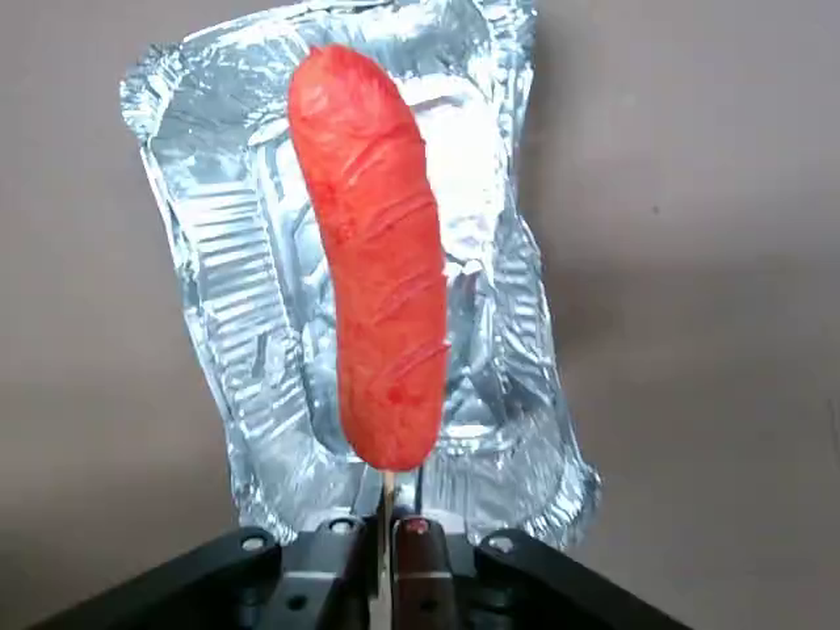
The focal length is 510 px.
1. Between the red-orange sausage and the crinkled aluminum foil pan, which is at greater depth?
crinkled aluminum foil pan
2. i wonder if the red-orange sausage is wider than 5.8cm
No
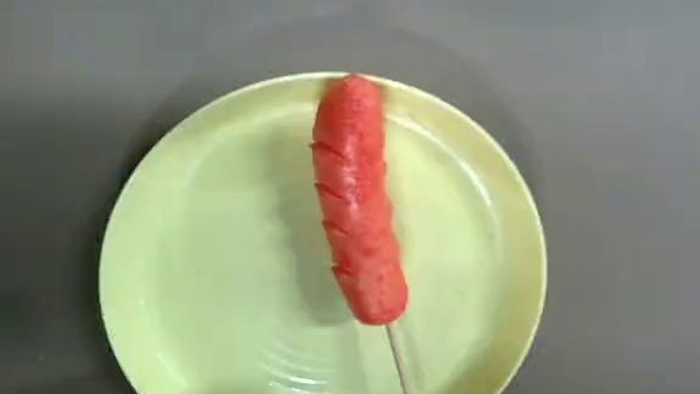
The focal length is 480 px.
3. Between the yellow plate and the sausage, which is at greater depth?
yellow plate
